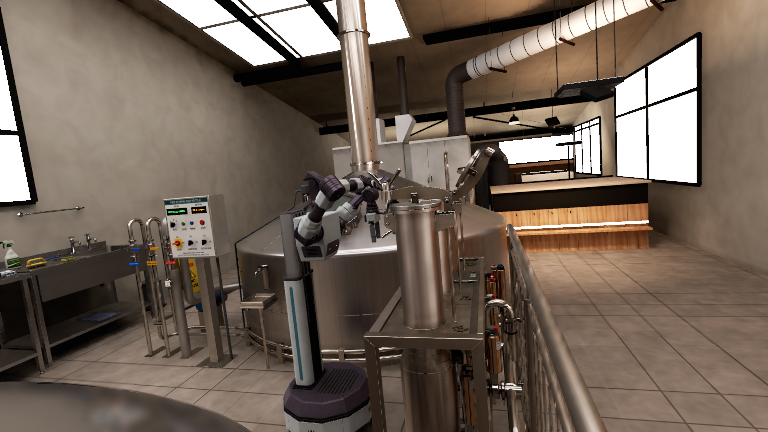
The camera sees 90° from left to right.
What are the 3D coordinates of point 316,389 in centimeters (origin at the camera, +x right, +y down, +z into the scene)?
(-39.4, 101.2, 223.2)

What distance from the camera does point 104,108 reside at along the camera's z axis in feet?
15.729

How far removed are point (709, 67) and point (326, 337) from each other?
5764 millimetres

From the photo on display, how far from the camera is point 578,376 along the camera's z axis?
674 millimetres

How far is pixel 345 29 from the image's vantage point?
3.876 metres

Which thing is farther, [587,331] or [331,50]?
[331,50]

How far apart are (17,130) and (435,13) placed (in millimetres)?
5318

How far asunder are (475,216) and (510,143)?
10.539 metres

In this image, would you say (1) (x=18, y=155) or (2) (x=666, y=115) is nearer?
(1) (x=18, y=155)

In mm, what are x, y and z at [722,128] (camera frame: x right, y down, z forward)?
(4175, -1079, 4719)

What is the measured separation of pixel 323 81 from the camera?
26.452 ft

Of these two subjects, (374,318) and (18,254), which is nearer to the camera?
(374,318)

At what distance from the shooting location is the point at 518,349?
226.0cm

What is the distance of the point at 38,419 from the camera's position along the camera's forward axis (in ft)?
2.294

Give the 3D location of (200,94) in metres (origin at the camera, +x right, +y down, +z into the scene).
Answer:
(-3.096, -2.050, 6.454)

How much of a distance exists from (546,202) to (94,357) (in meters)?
5.912

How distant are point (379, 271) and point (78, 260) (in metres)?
3.085

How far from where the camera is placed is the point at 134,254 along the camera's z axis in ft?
11.185

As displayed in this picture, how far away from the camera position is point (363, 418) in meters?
2.173

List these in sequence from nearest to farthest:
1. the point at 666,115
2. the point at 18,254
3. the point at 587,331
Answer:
1. the point at 587,331
2. the point at 18,254
3. the point at 666,115

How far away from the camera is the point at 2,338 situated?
358.1cm

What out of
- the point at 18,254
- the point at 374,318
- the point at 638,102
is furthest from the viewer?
the point at 638,102

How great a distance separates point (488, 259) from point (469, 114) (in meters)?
7.453
